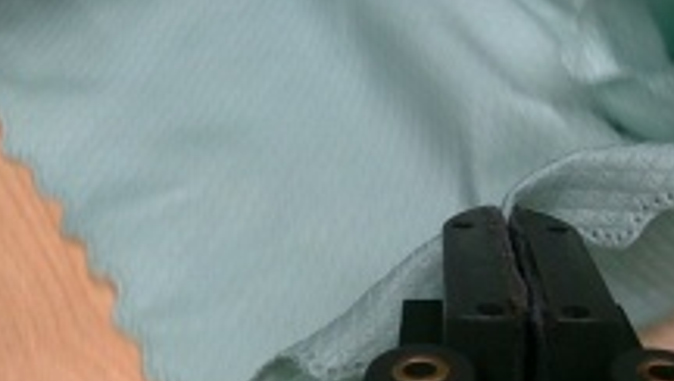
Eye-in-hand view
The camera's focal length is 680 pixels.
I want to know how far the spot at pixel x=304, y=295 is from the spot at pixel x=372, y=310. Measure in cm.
Around 3.2 centimetres
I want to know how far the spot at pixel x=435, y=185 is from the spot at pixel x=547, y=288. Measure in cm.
Around 7.0 centimetres
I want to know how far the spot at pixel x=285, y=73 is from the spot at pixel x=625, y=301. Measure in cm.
Around 10.0 centimetres
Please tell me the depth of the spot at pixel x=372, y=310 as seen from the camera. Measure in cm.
Around 10.9 centimetres
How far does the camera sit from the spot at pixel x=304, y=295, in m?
Around 0.139 metres
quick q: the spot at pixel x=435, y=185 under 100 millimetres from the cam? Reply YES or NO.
NO
